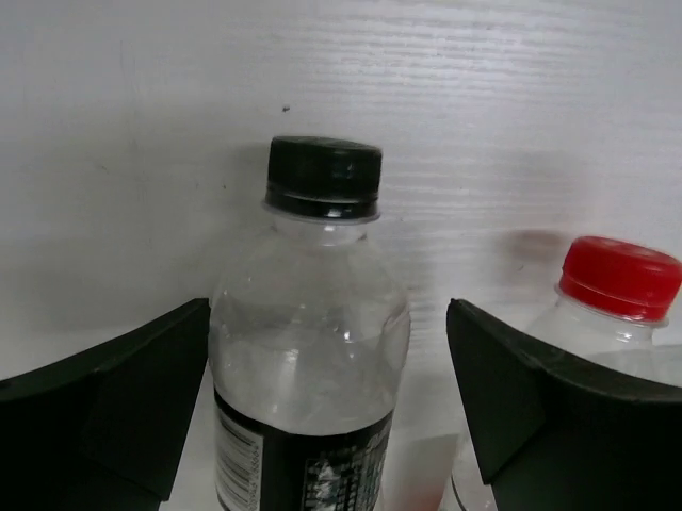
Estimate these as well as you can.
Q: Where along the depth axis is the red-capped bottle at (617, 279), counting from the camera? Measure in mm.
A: Its depth is about 122 millimetres.
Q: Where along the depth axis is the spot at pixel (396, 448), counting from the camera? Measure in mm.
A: Its depth is about 186 millimetres.
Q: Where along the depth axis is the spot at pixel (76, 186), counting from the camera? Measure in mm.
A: Its depth is about 135 millimetres.
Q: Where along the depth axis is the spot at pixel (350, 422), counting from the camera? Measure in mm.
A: Its depth is about 108 millimetres.
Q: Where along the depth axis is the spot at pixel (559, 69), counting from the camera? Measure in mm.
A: Its depth is about 139 millimetres.
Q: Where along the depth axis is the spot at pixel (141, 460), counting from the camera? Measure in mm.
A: Its depth is about 98 millimetres.
